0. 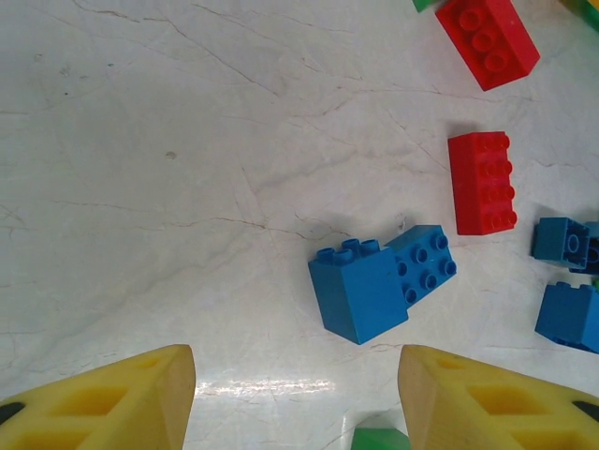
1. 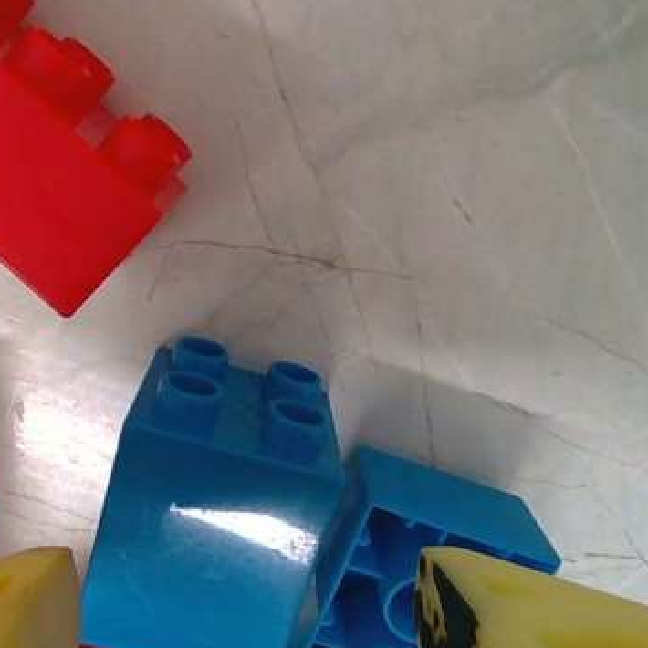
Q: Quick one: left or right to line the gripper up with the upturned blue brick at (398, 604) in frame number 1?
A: right
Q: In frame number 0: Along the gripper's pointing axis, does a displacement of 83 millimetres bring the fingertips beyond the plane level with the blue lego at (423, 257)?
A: no
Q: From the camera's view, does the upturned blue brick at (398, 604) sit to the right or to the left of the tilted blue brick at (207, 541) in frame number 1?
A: right
